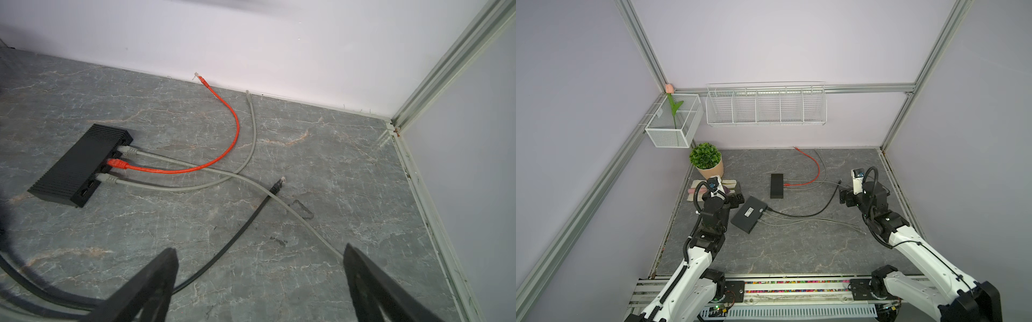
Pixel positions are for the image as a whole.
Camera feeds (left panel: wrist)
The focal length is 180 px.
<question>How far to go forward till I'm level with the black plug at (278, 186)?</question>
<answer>20.6 centimetres</answer>
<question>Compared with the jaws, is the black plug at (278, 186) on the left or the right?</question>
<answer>right</answer>
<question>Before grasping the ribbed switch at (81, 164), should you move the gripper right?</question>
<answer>no</answer>
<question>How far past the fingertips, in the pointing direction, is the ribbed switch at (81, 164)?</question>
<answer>20.3 centimetres</answer>
